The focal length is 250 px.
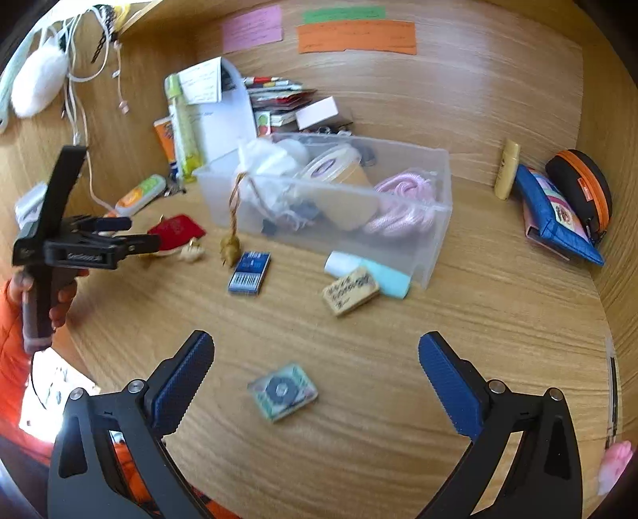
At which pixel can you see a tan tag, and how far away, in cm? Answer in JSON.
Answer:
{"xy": [350, 291], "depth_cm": 17.8}

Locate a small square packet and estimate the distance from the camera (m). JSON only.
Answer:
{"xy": [284, 392], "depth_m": 0.129}

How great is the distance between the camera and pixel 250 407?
0.431ft

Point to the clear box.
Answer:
(436, 223)

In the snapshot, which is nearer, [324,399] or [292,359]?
[324,399]

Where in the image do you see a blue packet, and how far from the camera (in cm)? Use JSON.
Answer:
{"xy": [249, 273], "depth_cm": 21.1}

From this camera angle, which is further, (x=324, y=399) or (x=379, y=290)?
(x=379, y=290)

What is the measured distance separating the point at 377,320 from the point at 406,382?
5.2 centimetres

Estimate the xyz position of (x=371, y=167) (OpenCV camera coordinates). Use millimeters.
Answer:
(75, -130, 305)

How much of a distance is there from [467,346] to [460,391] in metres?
0.108

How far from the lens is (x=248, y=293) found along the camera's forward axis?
7.85 inches

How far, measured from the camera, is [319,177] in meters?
0.207

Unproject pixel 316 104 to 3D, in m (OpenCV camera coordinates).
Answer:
(0.003, -0.253, 0.329)

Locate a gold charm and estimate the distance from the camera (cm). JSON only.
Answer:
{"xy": [230, 248], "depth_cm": 22.6}

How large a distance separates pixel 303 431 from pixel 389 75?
1.535 feet

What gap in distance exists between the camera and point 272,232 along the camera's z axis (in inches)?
9.74

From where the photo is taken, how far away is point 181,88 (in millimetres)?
299

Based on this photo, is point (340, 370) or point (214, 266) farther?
point (214, 266)

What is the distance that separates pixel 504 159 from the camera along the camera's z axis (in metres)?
0.276

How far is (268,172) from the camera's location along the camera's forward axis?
235mm

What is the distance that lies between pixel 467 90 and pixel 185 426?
0.526 m

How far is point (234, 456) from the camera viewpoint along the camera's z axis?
0.348 feet
